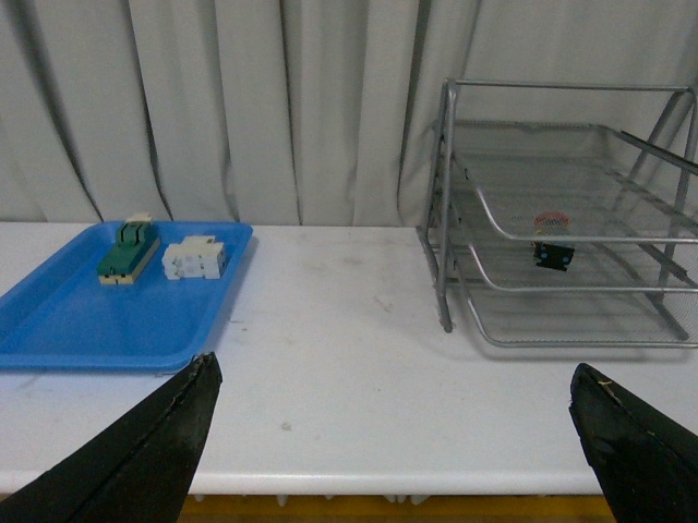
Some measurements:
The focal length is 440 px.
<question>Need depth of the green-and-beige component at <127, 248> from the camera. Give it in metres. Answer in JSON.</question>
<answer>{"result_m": 0.64}</answer>
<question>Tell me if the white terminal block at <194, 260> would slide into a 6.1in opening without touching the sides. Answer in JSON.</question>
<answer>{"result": true}</answer>
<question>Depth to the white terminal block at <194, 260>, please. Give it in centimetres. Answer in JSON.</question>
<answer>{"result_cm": 61}</answer>
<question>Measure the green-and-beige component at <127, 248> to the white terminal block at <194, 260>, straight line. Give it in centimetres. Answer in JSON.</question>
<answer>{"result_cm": 12}</answer>
